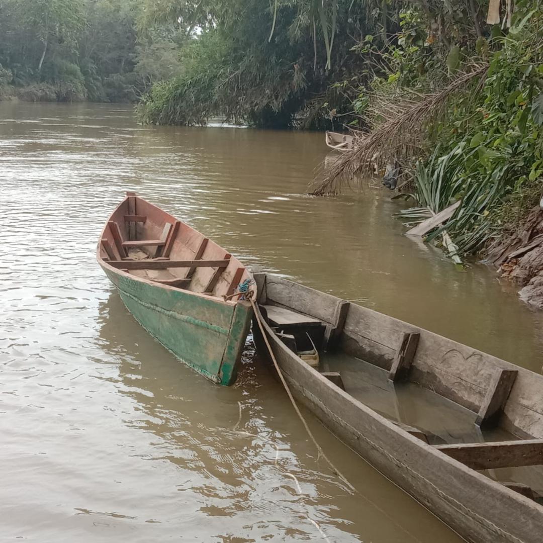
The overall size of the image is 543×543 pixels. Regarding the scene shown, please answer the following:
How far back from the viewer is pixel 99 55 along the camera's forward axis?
6175cm

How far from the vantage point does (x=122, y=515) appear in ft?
12.5

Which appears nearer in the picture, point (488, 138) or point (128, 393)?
point (128, 393)

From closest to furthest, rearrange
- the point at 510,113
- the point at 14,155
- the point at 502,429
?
the point at 502,429 → the point at 510,113 → the point at 14,155

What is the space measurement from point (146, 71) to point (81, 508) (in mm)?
59735

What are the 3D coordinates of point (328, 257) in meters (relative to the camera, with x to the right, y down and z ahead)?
(0.76, -0.19, 9.48)

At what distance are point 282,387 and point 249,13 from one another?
25.5 metres

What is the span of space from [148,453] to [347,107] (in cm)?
2620

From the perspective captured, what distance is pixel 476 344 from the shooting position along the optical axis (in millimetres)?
6410

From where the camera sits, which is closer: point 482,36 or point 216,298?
point 216,298

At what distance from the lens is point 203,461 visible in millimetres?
4391

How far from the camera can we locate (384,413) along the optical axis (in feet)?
16.8

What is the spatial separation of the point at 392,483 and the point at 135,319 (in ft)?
11.2

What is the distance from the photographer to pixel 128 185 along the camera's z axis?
1490 cm

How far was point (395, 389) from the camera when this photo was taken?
5.43 m

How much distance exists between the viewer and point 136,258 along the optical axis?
8078mm

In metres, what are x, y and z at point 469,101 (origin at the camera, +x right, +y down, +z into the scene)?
(2.64, -2.27, 9.40)

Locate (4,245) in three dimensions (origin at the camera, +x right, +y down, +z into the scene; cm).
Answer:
(-354, -35, 934)

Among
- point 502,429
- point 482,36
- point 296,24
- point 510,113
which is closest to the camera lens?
point 502,429

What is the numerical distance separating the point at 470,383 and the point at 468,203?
5228mm

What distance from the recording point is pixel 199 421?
4879mm

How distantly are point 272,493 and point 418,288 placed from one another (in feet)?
14.9

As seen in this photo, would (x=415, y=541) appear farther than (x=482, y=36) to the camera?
No
